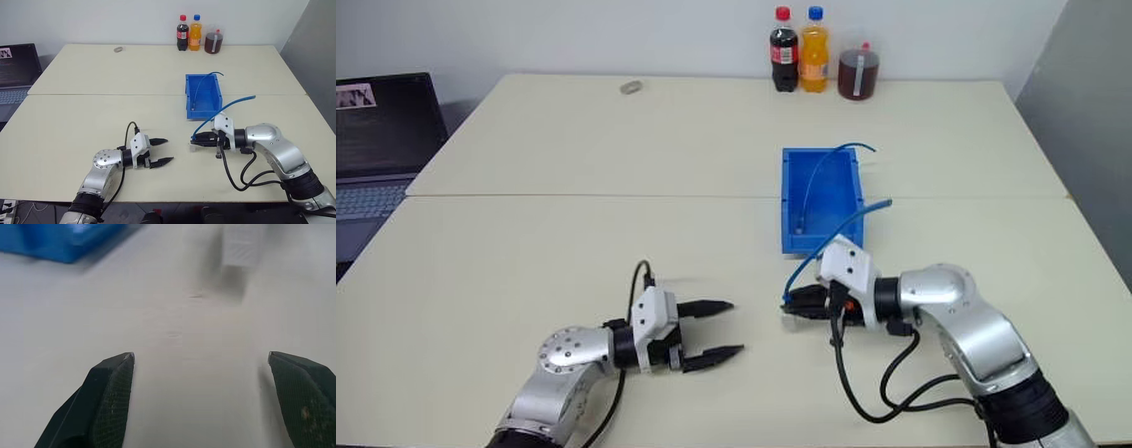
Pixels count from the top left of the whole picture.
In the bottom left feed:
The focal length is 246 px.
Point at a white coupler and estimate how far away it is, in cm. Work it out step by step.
Position in the image: (246, 226)
Opposite edges: (222, 225), (264, 229)
Size in the image = sqrt((264 - 222)**2 + (229 - 225)**2) = 42 px
Real size ~ 2.2 cm
Depth = focal length * real size / size in the image = 246 * 2.2 / 42 = 12.9 cm
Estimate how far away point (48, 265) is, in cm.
19.1
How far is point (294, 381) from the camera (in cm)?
8.0
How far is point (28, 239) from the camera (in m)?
0.180
